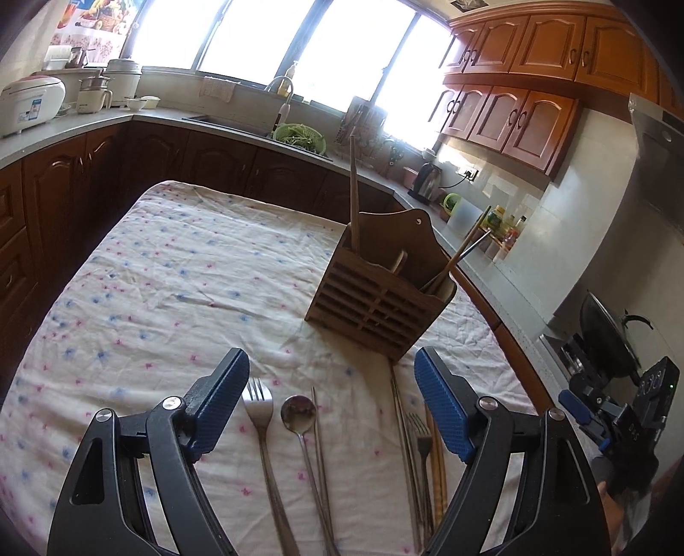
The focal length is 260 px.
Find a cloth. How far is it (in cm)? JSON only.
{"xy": [200, 273], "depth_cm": 32.9}
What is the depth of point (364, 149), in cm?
151.4
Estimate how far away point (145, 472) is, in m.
0.123
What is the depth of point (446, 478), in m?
0.216
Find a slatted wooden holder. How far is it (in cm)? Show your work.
Pixel: (376, 307)
Edge pixels: (360, 343), (423, 211)
Size in pixels = √((423 − 360)² + (343 − 211)²) = 146 px
Actual size ≈ 19.1 cm
Depth = focal length × actual size / size in pixels = 260 × 19.1 / 146 = 34.0 cm
